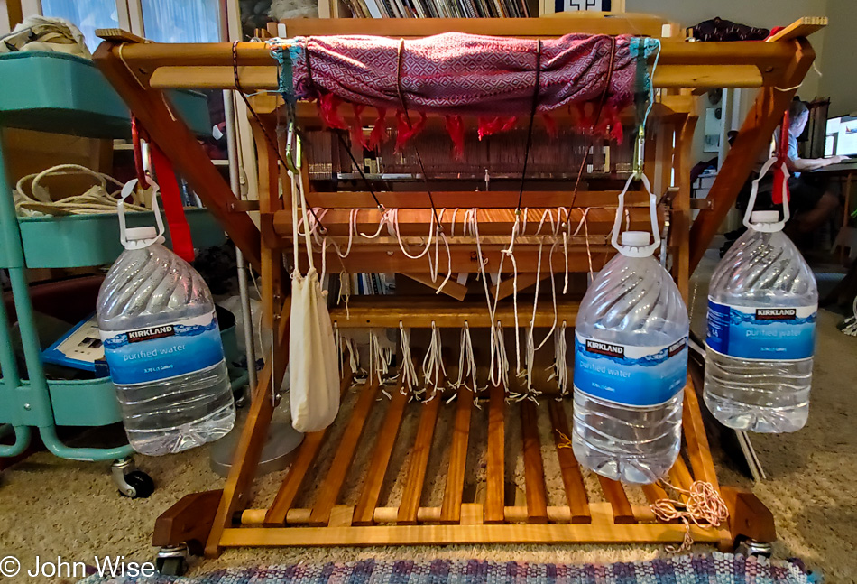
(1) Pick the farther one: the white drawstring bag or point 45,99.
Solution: It's point 45,99.
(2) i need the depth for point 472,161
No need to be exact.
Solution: Approximately 1042 mm.
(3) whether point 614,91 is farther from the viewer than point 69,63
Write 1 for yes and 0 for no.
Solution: 0
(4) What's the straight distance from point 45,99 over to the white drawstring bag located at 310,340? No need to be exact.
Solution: Approximately 537 mm.
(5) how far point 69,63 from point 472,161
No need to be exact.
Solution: About 629 mm, straight-line.
